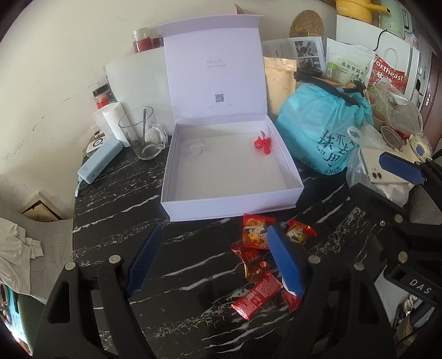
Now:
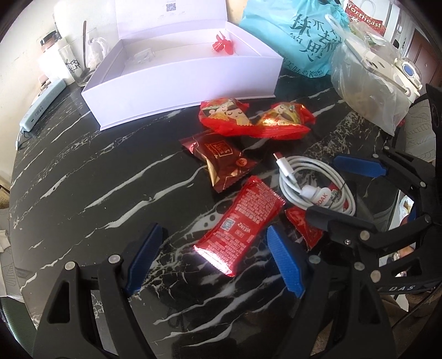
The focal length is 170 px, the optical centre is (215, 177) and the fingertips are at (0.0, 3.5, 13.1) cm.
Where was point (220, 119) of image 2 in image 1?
[254, 239]
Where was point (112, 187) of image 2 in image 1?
[184, 266]
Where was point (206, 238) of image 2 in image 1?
[238, 301]
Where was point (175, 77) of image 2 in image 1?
[228, 204]
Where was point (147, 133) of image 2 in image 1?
[207, 233]
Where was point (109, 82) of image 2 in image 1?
[182, 202]
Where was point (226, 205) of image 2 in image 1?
[251, 285]
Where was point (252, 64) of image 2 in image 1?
[281, 194]
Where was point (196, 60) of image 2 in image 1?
[242, 196]
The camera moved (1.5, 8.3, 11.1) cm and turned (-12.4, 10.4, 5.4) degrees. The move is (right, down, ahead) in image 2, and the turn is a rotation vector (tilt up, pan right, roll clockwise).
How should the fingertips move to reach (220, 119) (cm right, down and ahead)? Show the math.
Match in image 1: (254, 239)
Lens distortion: too large to triangulate
Estimated depth ≈ 13.9 cm
Right of the camera ≈ 0.4 cm
Down from the camera ≈ -5.0 cm
Offset = (right, down, depth) − fingertips = (0.4, -5.0, 13.9) − (0.0, 3.5, 13.1) = (0.4, -8.5, 0.8) cm
Between the fingers? no
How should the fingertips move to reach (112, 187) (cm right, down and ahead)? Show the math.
Match in image 1: (184, 266)
Lens distortion: too large to triangulate
Estimated depth ≈ 13.7 cm
Right of the camera ≈ -9.6 cm
Down from the camera ≈ 0.9 cm
Offset = (right, down, depth) − fingertips = (-9.6, 0.9, 13.7) − (0.0, 3.5, 13.1) = (-9.6, -2.6, 0.6) cm
Between the fingers? no
